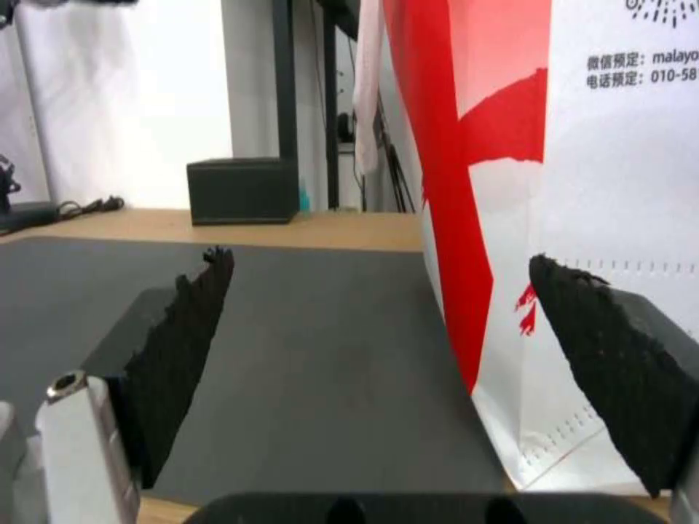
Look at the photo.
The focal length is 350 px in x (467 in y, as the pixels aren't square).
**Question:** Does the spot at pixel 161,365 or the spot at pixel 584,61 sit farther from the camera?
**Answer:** the spot at pixel 584,61

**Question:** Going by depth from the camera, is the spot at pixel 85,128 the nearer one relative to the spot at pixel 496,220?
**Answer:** no

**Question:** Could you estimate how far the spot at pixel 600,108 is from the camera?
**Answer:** 17 cm

